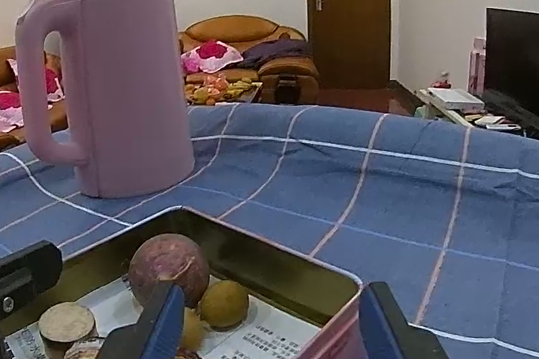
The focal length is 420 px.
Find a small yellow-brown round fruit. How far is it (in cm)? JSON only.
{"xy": [224, 304], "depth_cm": 22.7}
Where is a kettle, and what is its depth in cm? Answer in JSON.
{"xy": [129, 145], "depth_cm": 39.5}
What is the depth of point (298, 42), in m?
3.511
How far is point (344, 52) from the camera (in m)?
4.185
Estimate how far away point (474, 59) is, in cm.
206.7
